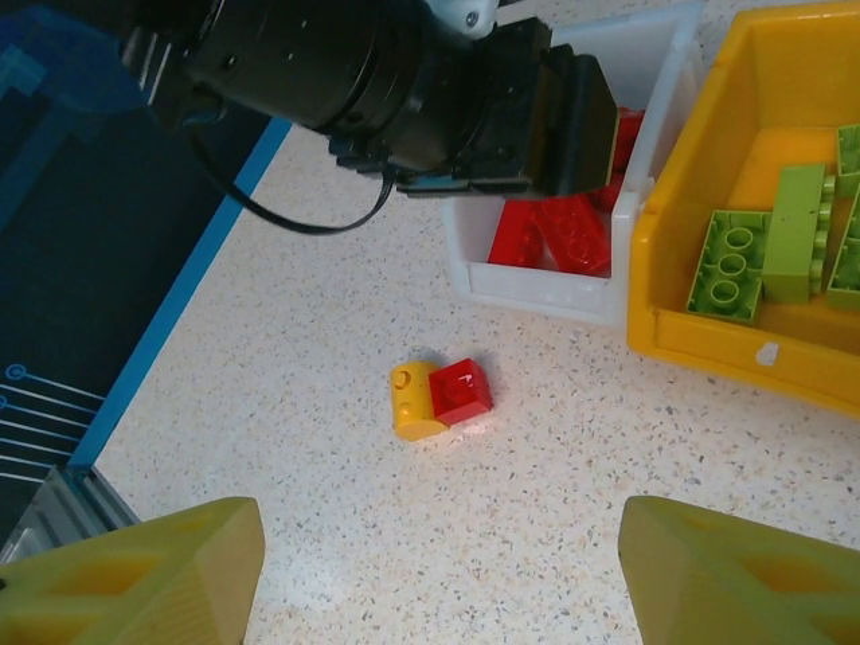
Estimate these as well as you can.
Physically, the green brick @ (796, 249) is about 0.070 m in length.
Comparing how far the rounded yellow brick @ (417, 422) and the green brick @ (796, 249) are from the camera, the nearer is the green brick.
